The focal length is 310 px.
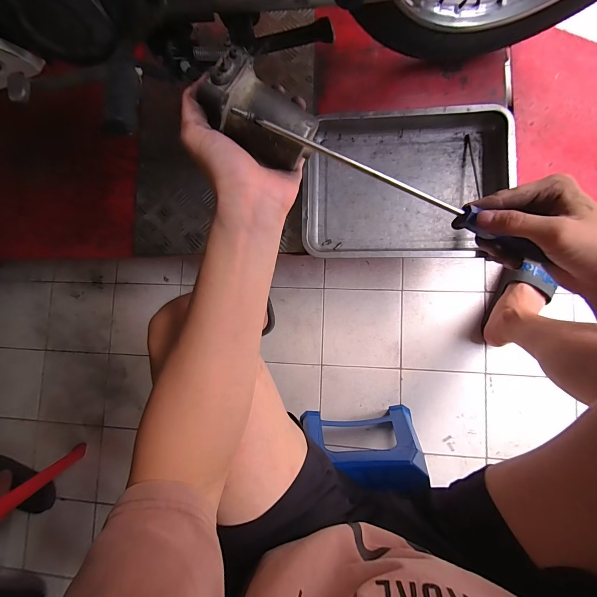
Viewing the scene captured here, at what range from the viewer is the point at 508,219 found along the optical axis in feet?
0.792

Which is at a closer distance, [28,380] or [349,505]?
[349,505]

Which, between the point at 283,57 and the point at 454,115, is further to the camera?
the point at 283,57

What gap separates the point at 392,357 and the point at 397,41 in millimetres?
665

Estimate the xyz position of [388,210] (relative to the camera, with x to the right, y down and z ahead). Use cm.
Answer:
(18.4, -18.0, 62.6)

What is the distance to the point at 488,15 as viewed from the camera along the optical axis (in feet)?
1.725

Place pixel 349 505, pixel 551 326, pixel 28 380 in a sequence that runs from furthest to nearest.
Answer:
pixel 28 380, pixel 551 326, pixel 349 505

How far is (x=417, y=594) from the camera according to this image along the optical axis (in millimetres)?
241

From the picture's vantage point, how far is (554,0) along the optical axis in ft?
1.670

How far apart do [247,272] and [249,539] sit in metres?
0.309

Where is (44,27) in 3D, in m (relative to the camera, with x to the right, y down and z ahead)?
(-0.312, -0.333, 0.375)

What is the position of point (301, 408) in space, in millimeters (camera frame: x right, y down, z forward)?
(7, 283, 785)

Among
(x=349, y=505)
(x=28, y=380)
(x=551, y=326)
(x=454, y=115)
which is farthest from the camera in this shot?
(x=28, y=380)

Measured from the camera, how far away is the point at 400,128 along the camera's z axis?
0.629m

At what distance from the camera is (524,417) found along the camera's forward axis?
73.2cm

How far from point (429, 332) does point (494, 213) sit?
1.884 ft

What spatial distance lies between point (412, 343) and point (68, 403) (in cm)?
94.6

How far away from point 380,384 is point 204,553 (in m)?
0.626

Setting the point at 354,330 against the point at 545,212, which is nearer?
the point at 545,212

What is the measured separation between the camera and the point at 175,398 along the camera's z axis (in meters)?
0.240

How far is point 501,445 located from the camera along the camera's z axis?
2.403ft

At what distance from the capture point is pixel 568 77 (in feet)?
2.171

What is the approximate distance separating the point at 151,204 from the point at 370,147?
49.3cm
